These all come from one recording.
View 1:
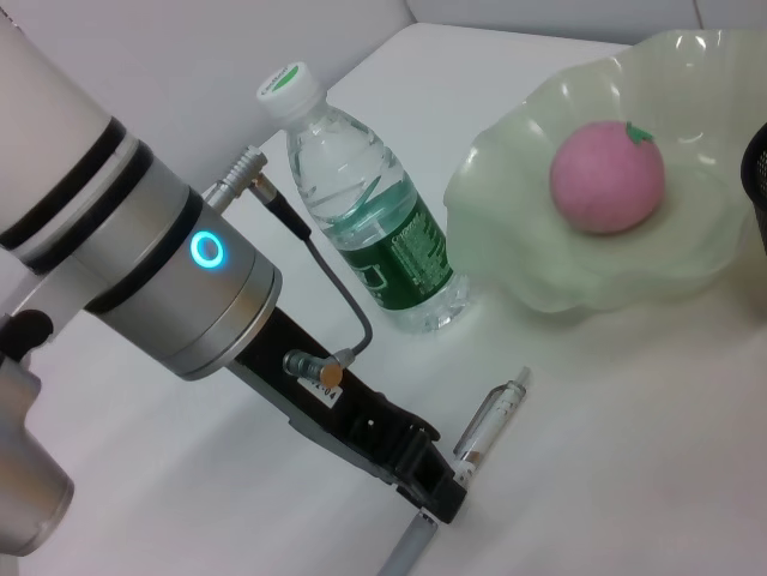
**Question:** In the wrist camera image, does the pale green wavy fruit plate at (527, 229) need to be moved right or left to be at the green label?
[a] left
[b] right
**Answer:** [a] left

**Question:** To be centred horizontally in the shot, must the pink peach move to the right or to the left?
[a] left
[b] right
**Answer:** [a] left

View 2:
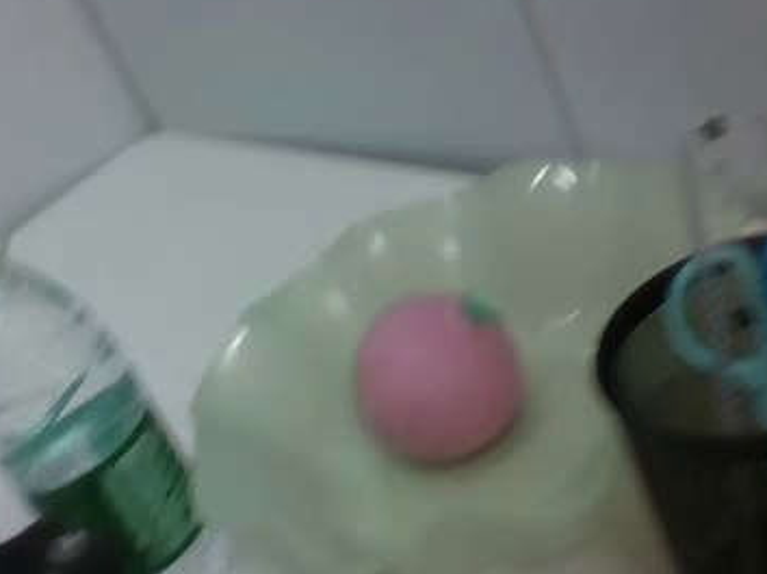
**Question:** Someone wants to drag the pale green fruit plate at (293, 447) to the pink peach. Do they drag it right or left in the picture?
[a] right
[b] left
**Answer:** [a] right

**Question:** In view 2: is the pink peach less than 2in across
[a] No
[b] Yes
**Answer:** [a] No

